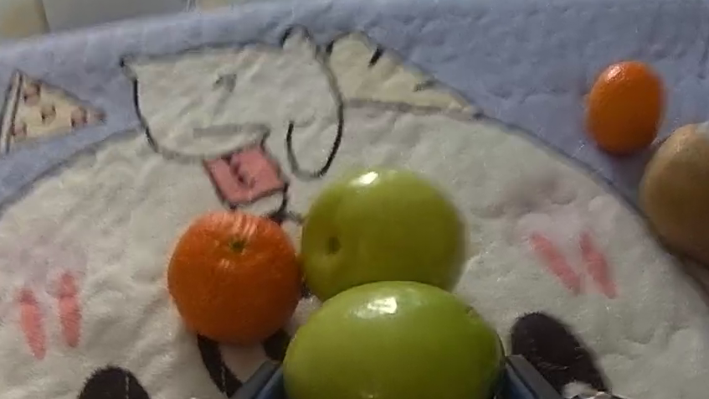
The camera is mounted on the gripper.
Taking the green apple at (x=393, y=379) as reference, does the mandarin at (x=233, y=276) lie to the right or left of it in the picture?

left

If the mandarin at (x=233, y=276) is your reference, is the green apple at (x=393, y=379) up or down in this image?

down

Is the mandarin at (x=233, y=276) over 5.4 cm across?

nope

